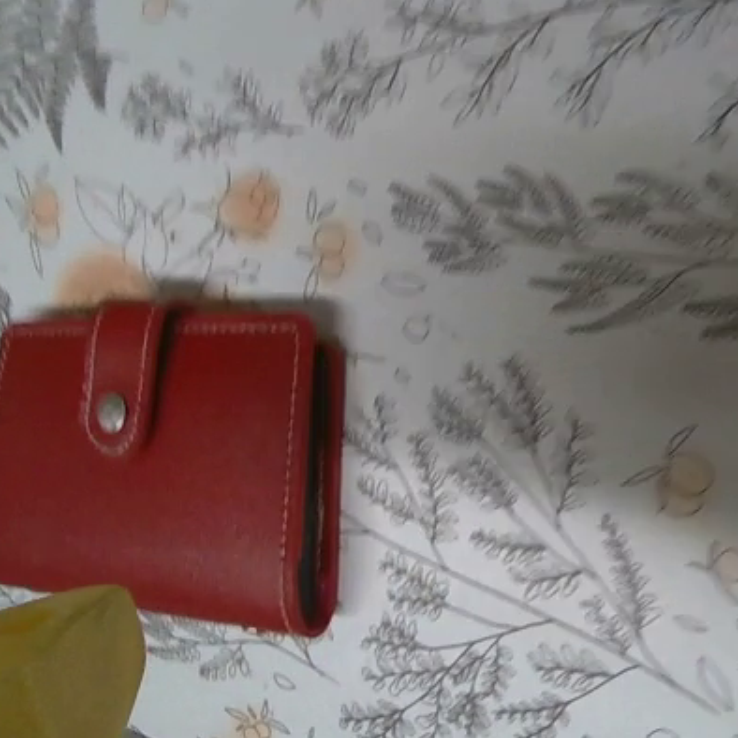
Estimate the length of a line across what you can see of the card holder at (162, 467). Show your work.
True size ≈ 7.7 cm
Edges: (149, 611), (185, 304)
Apparent size = sqrt((185 - 149)^2 + (611 - 304)^2) = 309 px
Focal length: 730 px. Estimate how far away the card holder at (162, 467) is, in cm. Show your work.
Distance = focal length * true size / apparent size = 730 * 7.7 / 309 = 18.2 cm
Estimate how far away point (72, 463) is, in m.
0.19
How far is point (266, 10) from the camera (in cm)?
18.9
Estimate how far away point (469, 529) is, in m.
0.17
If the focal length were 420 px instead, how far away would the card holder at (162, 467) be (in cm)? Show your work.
Distance = focal length * true size / apparent size = 420 * 7.7 / 309 = 10.5 cm
